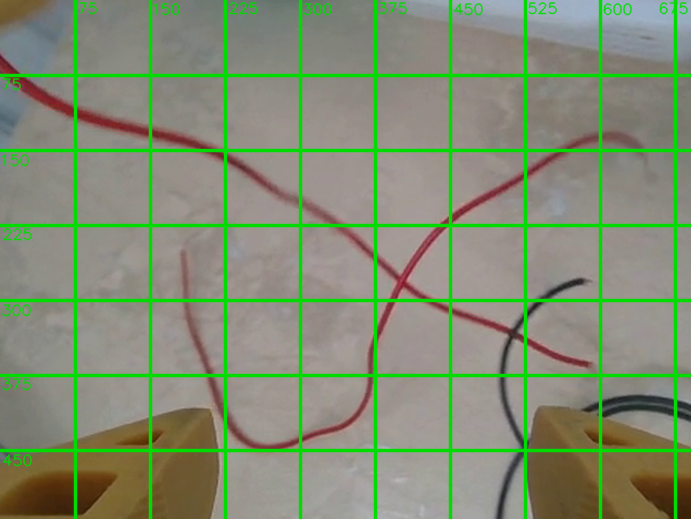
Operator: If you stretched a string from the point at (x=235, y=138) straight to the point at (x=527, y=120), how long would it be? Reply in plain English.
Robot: The point at (x=235, y=138) and the point at (x=527, y=120) are 0.222 m apart.
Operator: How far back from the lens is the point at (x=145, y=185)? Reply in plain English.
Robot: By my estimate, the point at (x=145, y=185) is 0.497 m from the camera.
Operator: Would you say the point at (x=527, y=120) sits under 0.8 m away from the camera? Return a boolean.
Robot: True
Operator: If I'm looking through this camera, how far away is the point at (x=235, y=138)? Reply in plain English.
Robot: The camera sees the point at (x=235, y=138) at a depth of 0.460 m.
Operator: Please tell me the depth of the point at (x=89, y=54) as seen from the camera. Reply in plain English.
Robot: Looking through the camera, the point at (x=89, y=54) is about 0.584 m away.
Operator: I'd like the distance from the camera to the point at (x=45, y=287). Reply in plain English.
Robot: The camera's distance to the point at (x=45, y=287) comes out to 0.527 m.
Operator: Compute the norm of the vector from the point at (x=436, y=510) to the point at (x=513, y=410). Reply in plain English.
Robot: A straight line from the point at (x=436, y=510) to the point at (x=513, y=410) would be 0.066 m long.
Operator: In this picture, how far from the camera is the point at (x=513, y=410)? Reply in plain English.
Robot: The point at (x=513, y=410) sits 0.315 m from the camera.
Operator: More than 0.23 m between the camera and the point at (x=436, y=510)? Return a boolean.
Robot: True
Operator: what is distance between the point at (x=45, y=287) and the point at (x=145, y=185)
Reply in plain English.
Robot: The segment joining the point at (x=45, y=287) and the point at (x=145, y=185) has a length of 0.129 m.
